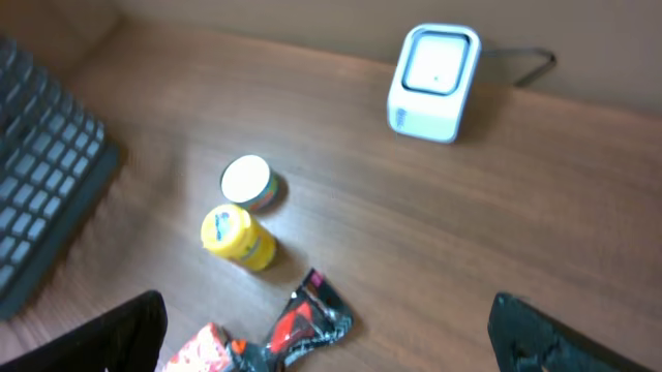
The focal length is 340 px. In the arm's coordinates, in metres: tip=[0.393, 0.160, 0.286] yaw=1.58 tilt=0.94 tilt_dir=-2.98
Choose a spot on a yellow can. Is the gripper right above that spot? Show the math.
Yellow can: pixel (235, 237)
Spot straight below the gripper: (386, 349)
Gap right in the image ≈ -0.143 m
Gap up in the image ≈ 0.102 m
Image right, in the arm's axes = (cos(yaw), sin(yaw)) = (cos(1.58), sin(1.58)) = (-0.009, 1.000)
Image up, in the arm's axes = (-sin(yaw), cos(yaw)) = (-1.000, -0.009)
Move = gap right · image right + gap up · image up = -0.143 · (-0.009, 1.000) + 0.102 · (-1.000, -0.009) = (-0.101, -0.144) m
Goal = tip + move = (0.393, 0.160) + (-0.101, -0.144) = (0.292, 0.016) m
Distance to move = √((-0.101)² + (-0.144)²) = 0.176 m
Lined up (within 0.02 m)? 0.176 ≥ 0.02, so no
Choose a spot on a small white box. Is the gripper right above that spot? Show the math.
Small white box: pixel (440, 55)
Spot straight below the gripper: (386, 349)
Gap right in the image ≈ 0.094 m
Gap up in the image ≈ 0.324 m
Image right, in the arm's axes = (cos(yaw), sin(yaw)) = (cos(1.58), sin(1.58)) = (-0.009, 1.000)
Image up, in the arm's axes = (-sin(yaw), cos(yaw)) = (-1.000, -0.009)
Move = gap right · image right + gap up · image up = 0.094 · (-0.009, 1.000) + 0.324 · (-1.000, -0.009) = (-0.325, 0.091) m
Goal = tip + move = (0.393, 0.160) + (-0.325, 0.091) = (0.068, 0.251) m
Distance to move = √((-0.325)² + 0.091²) = 0.337 m
Lined up (within 0.02 m)? 0.337 ≥ 0.02, so no
